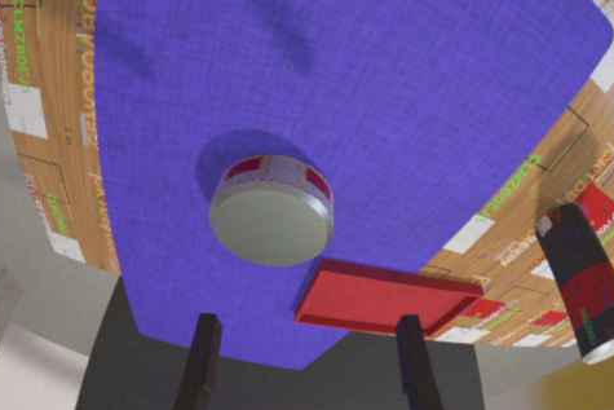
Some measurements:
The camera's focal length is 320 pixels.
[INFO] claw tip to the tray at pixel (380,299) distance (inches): 8.8
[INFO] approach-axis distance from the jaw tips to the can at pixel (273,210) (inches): 3.2
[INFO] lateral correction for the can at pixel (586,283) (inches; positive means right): +8.1
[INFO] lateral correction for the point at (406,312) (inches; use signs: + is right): +4.4
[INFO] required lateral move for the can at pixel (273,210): left
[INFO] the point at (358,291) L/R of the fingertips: right
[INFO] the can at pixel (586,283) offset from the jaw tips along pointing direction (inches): 1.2
